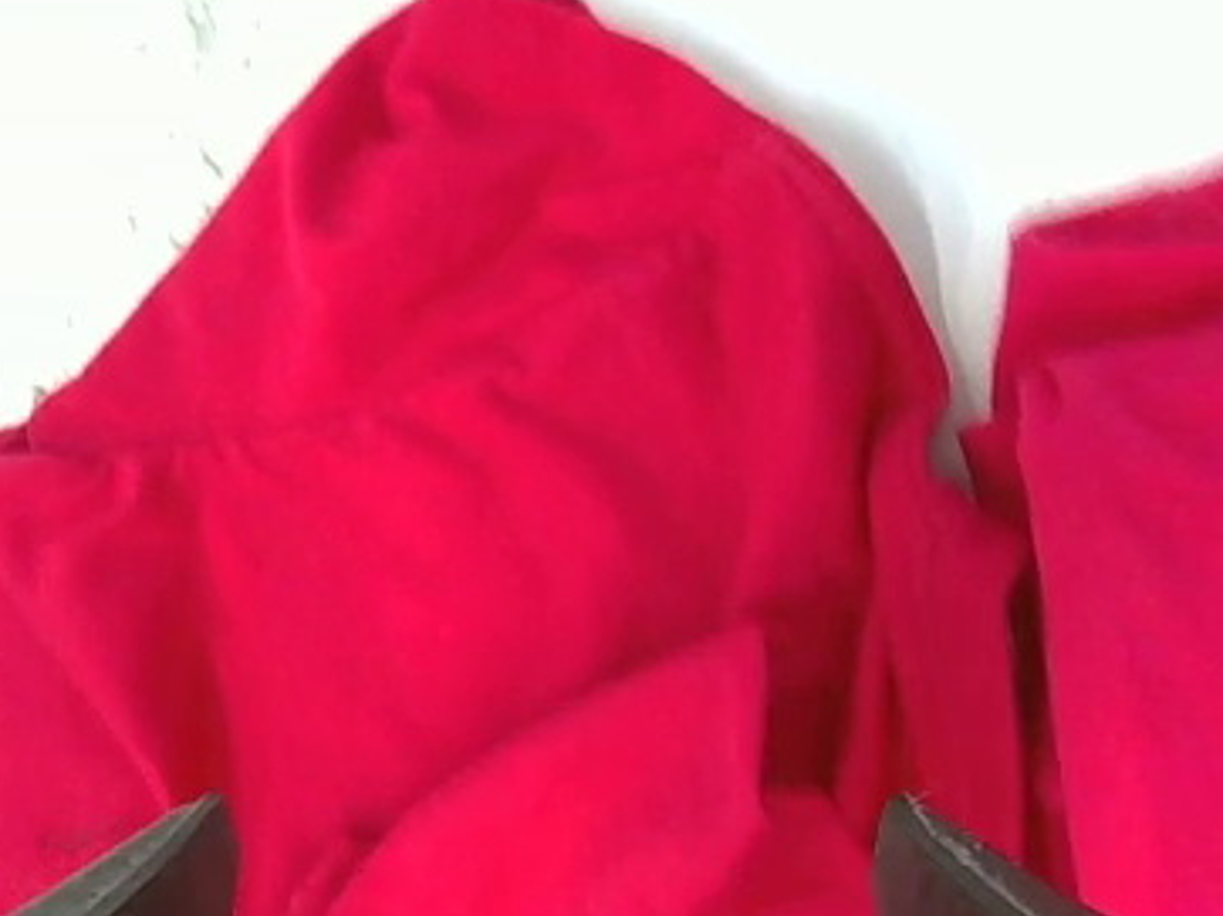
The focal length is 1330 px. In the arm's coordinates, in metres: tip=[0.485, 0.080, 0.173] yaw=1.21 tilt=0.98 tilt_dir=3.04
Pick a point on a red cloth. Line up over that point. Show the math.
Red cloth: pixel (481, 525)
Going straight down, the gripper lands at: (790, 793)
Error right in the image ≈ -0.074 m
Error up in the image ≈ 0.062 m
Image right, in the arm's axes = (cos(yaw), sin(yaw)) = (cos(1.21), sin(1.21)) = (0.353, 0.936)
Image up, in the arm's axes = (-sin(yaw), cos(yaw)) = (-0.936, 0.353)
Move = error right × image right + error up × image up = -0.074 × (0.353, 0.936) + 0.062 × (-0.936, 0.353) = (-0.084, -0.047) m
New position = tip + move = (0.485, 0.080) + (-0.084, -0.047) = (0.401, 0.033) m
Distance to move = √((-0.084)² + (-0.047)²) = 0.096 m
Lined up before moving (within 0.02 m)? 0.096 ≥ 0.02, so no
